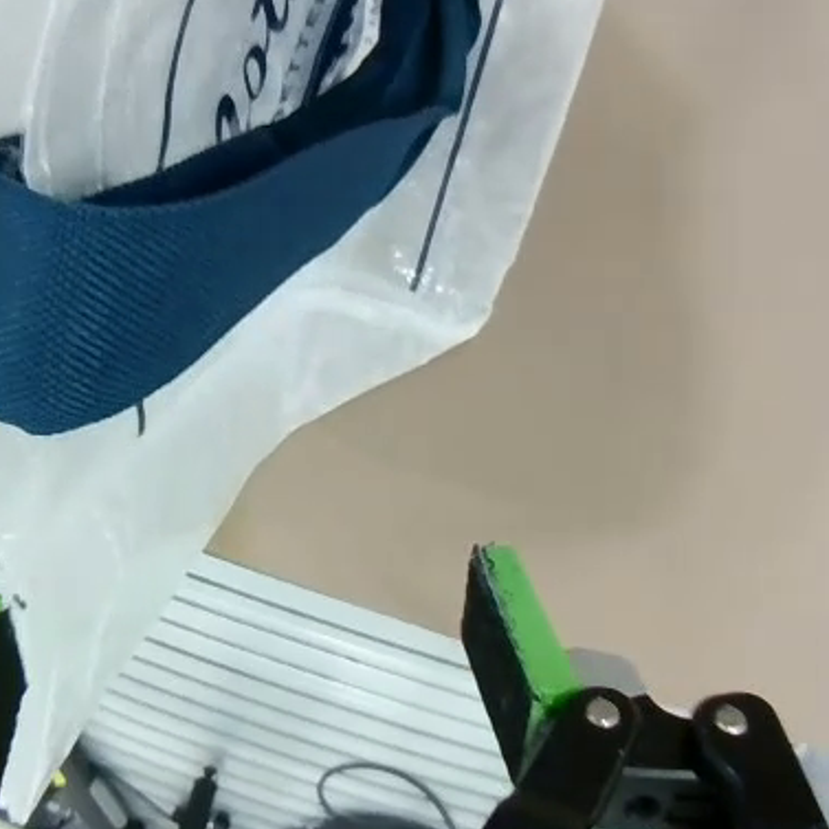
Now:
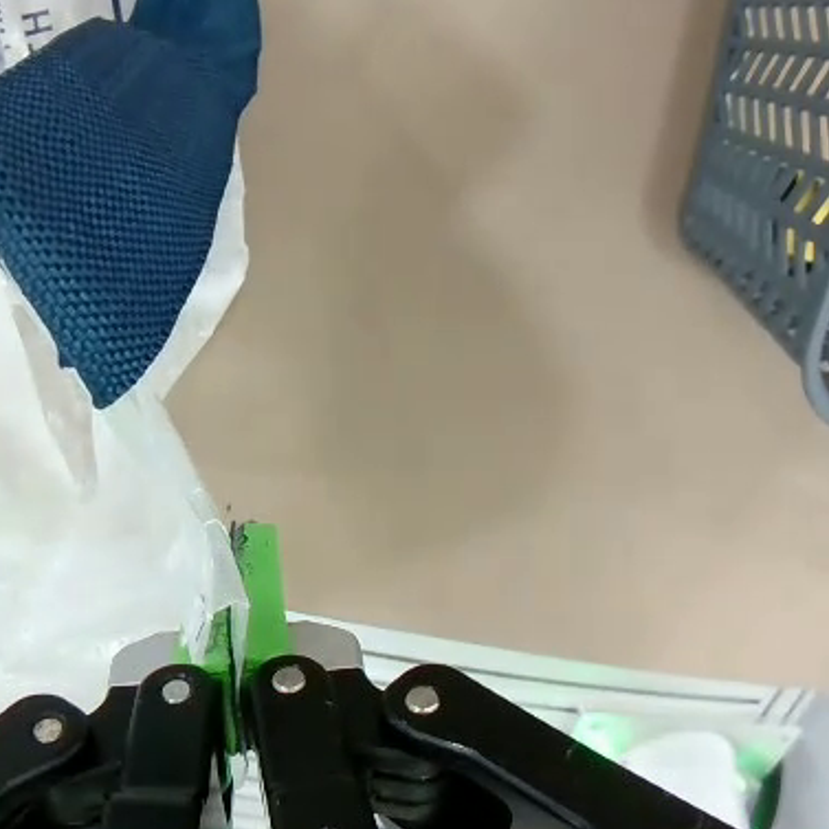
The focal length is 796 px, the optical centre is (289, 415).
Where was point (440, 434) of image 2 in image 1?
[425, 437]
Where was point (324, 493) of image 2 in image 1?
[316, 478]
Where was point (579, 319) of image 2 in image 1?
[561, 346]
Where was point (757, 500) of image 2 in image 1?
[730, 541]
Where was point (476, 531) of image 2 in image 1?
[452, 532]
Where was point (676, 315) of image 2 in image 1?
[656, 352]
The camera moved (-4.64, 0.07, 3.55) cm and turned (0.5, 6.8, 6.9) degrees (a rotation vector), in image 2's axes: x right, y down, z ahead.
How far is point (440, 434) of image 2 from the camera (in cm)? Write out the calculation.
Match in image 1: (425, 437)
Lens distortion: small
Without the rotation = (425, 437) rotated by (-0.5, -6.8, -6.9) degrees = (332, 433)
Shift in x = 332 - 440 = -108 px
Pixels from centre = 332 - 289 = 43 px
Depth = (focal length * move right - pixels from centre * move ahead) / shift = (796 * (-4.64) - 43 * 3.55) / (-108) = (-3693.44 - 152.65) / (-108) = -3846.09 / (-108) = 35.6 cm
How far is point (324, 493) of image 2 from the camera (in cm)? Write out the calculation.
Match in image 1: (316, 478)
Lens distortion: small
Without the rotation = (316, 478) rotated by (-0.5, -6.8, -6.9) degrees = (229, 487)
Shift in x = 229 - 324 = -95 px
Pixels from centre = 229 - 289 = -60 px
Depth = (focal length * move right - pixels from centre * move ahead) / shift = (796 * (-4.64) - (-60) * 3.55) / (-95) = (-3693.44 - (-213)) / (-95) = -3480.44 / (-95) = 36.6 cm
